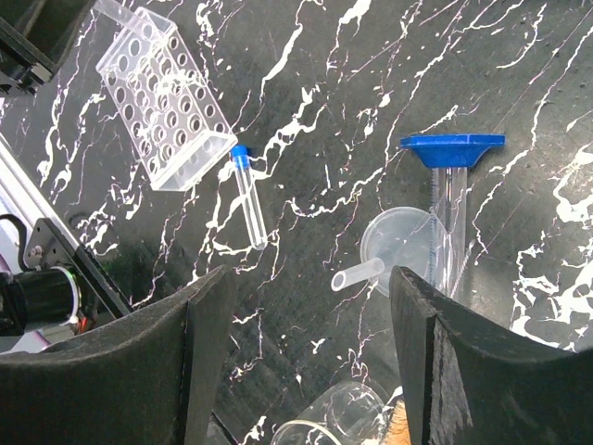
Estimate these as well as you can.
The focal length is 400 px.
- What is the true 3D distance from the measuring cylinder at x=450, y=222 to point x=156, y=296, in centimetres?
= 29.3
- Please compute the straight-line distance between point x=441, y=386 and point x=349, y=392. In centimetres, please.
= 22.9
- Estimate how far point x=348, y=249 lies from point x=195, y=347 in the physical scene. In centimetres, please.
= 19.2
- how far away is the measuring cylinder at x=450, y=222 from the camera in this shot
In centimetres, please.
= 23.7
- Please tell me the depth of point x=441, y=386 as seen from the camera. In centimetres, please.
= 8.0
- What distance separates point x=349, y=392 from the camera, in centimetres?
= 29.1
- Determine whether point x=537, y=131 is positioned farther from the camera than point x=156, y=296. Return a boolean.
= false
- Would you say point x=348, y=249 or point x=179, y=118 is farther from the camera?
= point x=179, y=118
